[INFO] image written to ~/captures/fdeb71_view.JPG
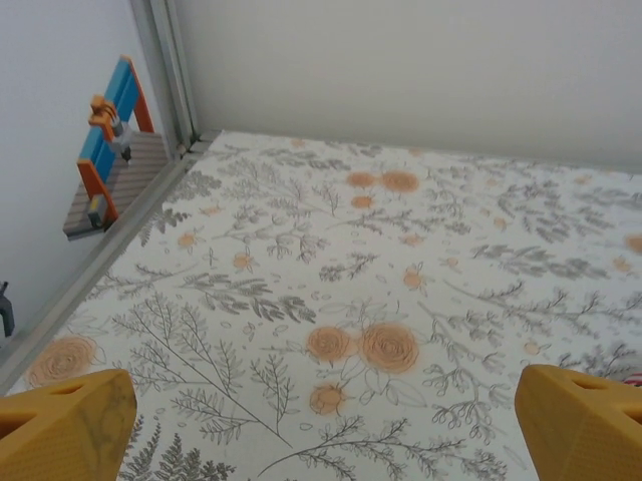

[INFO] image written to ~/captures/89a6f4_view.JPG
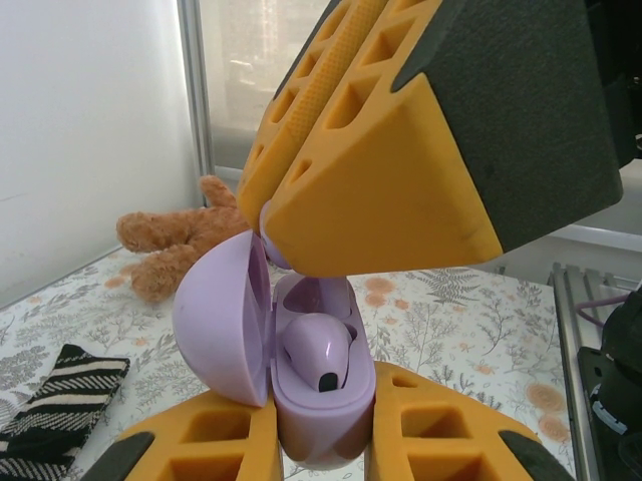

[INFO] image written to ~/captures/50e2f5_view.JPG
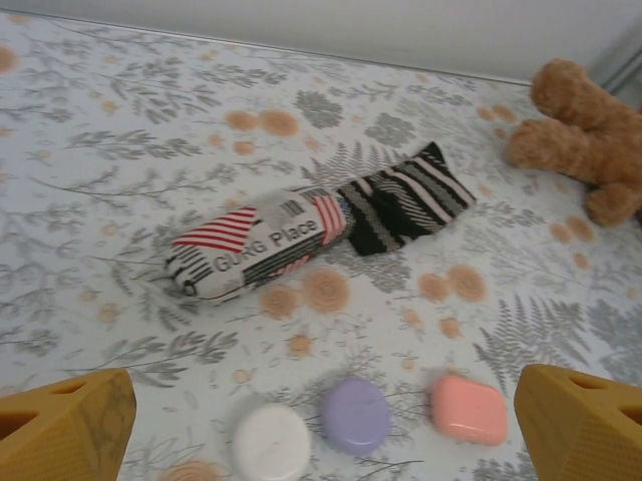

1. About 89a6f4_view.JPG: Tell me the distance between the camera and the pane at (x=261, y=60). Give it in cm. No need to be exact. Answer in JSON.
{"value_cm": 80}
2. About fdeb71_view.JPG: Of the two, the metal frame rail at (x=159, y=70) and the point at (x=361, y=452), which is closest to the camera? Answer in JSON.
{"value": "point at (x=361, y=452)"}
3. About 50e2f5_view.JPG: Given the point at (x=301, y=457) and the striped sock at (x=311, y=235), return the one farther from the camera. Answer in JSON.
{"value": "striped sock at (x=311, y=235)"}
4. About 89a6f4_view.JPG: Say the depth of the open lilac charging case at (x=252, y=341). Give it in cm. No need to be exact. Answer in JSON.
{"value_cm": 7}
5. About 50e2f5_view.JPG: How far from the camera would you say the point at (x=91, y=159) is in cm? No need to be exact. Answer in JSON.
{"value_cm": 33}
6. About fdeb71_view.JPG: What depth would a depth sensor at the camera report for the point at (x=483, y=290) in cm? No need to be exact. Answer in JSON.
{"value_cm": 31}
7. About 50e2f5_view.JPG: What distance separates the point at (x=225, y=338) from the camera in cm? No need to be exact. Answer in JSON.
{"value_cm": 28}
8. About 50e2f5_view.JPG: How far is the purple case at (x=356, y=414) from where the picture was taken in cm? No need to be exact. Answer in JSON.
{"value_cm": 26}
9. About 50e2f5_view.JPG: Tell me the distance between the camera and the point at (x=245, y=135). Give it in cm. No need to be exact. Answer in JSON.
{"value_cm": 40}
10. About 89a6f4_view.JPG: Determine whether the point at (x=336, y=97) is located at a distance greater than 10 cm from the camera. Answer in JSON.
{"value": false}
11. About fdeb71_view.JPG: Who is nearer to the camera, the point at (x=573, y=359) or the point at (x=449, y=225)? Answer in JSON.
{"value": "point at (x=573, y=359)"}
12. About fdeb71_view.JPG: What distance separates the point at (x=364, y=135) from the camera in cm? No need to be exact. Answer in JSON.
{"value_cm": 53}
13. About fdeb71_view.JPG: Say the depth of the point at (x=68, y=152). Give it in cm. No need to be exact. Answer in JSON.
{"value_cm": 37}
